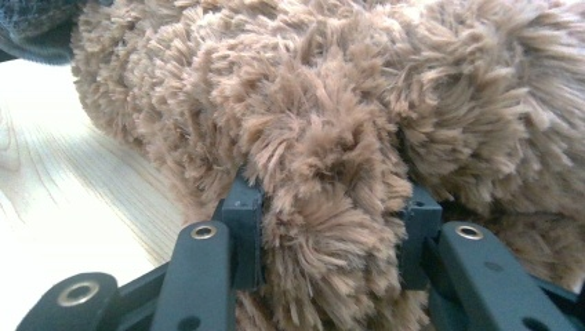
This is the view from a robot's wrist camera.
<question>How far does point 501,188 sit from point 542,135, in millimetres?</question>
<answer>16 millimetres</answer>
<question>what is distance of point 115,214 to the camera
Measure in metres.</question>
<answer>0.18 metres</answer>
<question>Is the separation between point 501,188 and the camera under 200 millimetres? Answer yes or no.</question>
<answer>Yes</answer>
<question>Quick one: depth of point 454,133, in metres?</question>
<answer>0.08 metres</answer>
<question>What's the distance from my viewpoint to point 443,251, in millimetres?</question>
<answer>66 millimetres</answer>
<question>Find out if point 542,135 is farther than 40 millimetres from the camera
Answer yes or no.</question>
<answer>Yes</answer>
